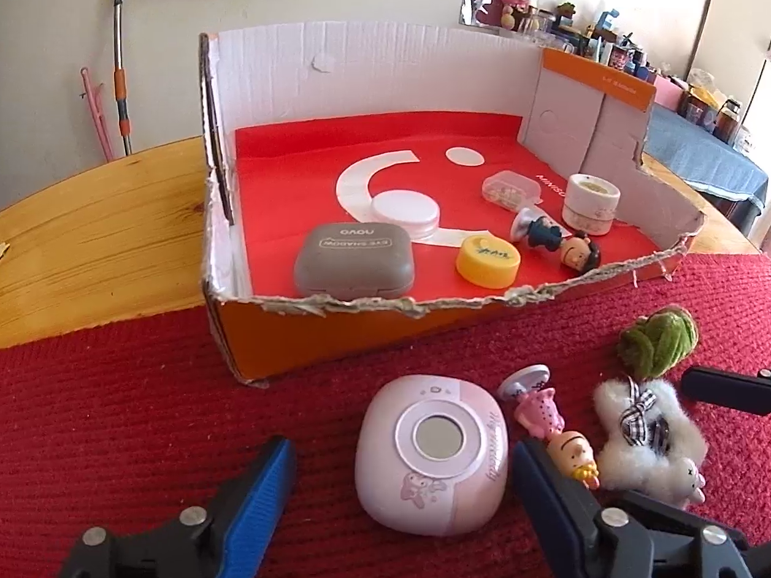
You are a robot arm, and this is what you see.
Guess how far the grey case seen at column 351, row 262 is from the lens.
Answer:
Approx. 14.4 cm.
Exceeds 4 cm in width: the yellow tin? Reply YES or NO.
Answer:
NO.
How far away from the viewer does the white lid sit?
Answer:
Approx. 19.4 cm.
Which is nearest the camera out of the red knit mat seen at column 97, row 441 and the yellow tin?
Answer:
The red knit mat.
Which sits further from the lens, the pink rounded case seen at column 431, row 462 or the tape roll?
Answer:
The tape roll.
